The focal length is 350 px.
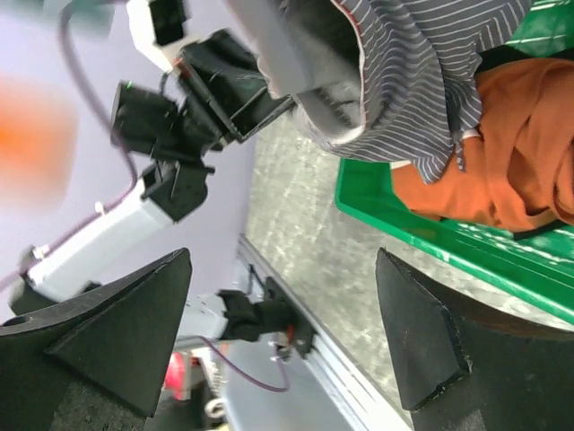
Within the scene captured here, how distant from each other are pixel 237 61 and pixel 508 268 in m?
0.300

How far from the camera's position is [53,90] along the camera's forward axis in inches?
25.48

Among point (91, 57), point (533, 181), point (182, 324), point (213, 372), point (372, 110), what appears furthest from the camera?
point (213, 372)

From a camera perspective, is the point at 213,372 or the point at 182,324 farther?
the point at 213,372

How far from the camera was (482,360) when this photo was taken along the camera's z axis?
6.3 cm

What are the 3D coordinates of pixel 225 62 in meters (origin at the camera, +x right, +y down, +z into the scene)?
(-0.062, -0.138, 0.321)

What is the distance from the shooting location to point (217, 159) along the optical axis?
82.8cm

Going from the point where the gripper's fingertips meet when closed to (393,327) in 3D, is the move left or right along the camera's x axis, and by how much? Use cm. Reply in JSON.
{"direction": "right", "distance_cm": 4.0}

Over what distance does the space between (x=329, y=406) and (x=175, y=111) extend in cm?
51.5

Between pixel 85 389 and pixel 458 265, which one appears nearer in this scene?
pixel 85 389

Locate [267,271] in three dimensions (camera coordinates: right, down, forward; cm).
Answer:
(-5.8, 12.9, 78.7)

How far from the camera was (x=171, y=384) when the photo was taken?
143.8 cm

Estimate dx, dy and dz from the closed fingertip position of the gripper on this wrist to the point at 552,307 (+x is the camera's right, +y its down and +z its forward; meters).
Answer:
(0.183, 0.046, 0.091)

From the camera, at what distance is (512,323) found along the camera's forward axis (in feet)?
0.238

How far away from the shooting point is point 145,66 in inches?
27.66

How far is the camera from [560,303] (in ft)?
0.783

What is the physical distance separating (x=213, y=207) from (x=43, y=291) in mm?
472

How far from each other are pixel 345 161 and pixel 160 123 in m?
0.222

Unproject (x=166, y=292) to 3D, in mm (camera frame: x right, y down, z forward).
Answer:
(-44, 27, 121)

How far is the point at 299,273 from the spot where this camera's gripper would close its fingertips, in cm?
53.4

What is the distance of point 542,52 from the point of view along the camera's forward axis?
296 mm

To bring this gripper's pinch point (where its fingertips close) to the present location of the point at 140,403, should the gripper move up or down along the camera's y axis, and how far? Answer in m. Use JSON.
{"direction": "down", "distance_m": 0.037}

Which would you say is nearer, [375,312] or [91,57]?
[375,312]

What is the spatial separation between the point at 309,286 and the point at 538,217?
419 mm

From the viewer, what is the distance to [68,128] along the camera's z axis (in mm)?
678

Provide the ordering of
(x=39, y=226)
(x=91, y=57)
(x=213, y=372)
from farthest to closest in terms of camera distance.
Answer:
1. (x=213, y=372)
2. (x=39, y=226)
3. (x=91, y=57)

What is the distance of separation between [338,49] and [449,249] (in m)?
0.215
